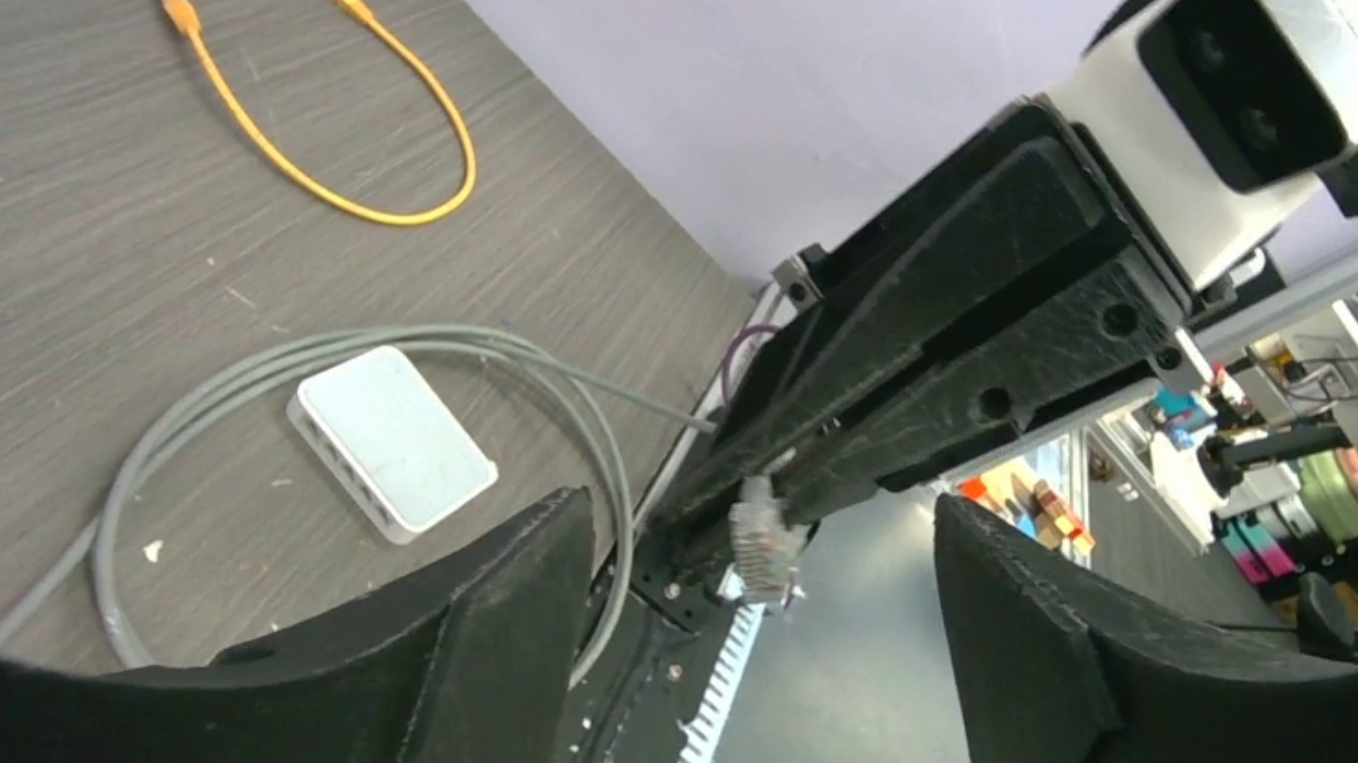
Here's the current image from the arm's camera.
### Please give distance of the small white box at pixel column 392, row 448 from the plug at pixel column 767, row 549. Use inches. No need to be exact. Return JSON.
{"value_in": 13}

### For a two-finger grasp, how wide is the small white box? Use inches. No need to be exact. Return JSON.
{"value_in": 3}

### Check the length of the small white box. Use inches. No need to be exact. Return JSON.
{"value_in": 4}

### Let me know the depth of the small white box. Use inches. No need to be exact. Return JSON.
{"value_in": 18}

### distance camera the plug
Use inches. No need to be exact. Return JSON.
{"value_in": 7}

